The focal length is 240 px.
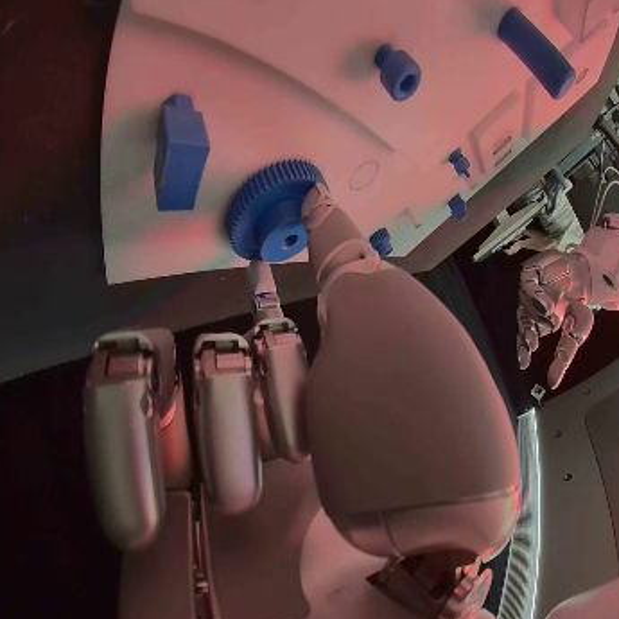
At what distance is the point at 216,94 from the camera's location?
0.224 ft

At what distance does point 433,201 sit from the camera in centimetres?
24.3

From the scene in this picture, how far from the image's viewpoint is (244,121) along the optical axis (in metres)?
0.08

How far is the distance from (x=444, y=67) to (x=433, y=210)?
21.0 centimetres

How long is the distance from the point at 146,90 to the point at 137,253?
2.85 inches

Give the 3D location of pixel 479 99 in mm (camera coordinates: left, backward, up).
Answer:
(-116, -117, 118)

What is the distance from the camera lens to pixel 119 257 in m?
0.10

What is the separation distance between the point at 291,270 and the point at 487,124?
20.5 cm

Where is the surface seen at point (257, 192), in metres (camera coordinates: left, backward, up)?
(0.025, -0.107, 0.044)

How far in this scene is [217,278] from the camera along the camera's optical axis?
0.591 feet

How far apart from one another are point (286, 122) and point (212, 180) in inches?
1.50

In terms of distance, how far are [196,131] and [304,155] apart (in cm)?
6.6

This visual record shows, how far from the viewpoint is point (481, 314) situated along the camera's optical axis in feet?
7.13

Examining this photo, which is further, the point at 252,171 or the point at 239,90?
the point at 252,171

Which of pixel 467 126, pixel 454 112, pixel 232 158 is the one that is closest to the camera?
pixel 232 158

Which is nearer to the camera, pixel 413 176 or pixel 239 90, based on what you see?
pixel 239 90

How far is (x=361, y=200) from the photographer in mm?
173

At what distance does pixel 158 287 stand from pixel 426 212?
0.914 ft

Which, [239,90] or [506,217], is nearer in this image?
[239,90]

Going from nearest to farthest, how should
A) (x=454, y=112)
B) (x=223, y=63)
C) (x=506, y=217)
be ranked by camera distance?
1. (x=223, y=63)
2. (x=454, y=112)
3. (x=506, y=217)

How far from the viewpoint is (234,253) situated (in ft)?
0.50

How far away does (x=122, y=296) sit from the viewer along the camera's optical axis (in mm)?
135

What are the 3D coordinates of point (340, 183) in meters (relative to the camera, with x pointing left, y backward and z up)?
(-0.019, -0.145, 0.064)
